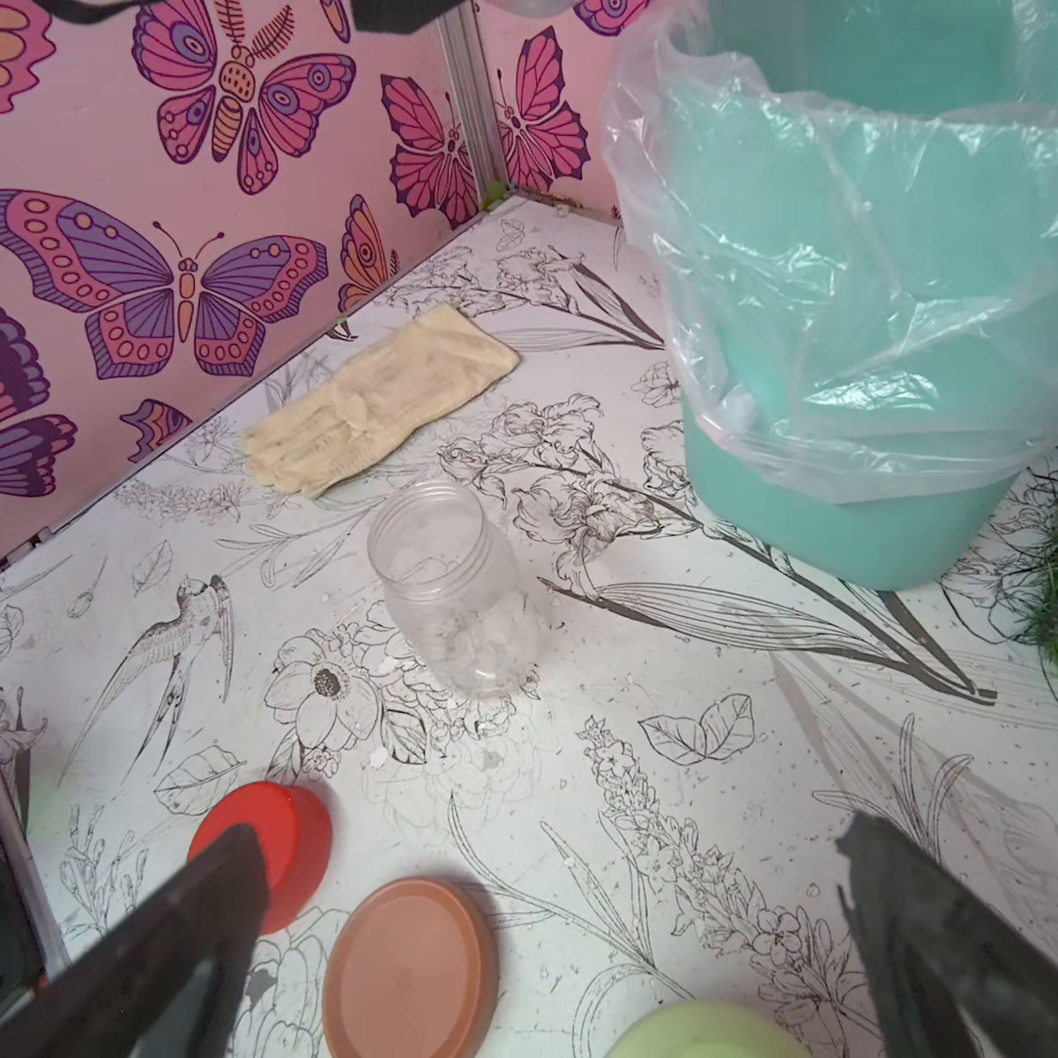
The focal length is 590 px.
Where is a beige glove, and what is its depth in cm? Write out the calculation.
Pixel: (435, 365)
Opposite edges: (259, 481), (481, 331)
Apparent span = sqrt((481 - 259)**2 + (481 - 331)**2) = 268 px
Real span ~ 24.3 cm
Distance = focal length * real span / apparent span = 590 * 24.3 / 268 = 53.5 cm
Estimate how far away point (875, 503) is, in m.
0.30
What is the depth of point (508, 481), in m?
0.48
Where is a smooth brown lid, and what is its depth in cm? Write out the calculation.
Pixel: (412, 967)
Opposite edges: (328, 968), (496, 968)
Apparent span = 496 - 328 = 168 px
Real span ~ 8.3 cm
Distance = focal length * real span / apparent span = 590 * 8.3 / 168 = 29.1 cm
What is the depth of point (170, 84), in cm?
52.5
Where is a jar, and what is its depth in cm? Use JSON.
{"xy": [441, 556], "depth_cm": 29.5}
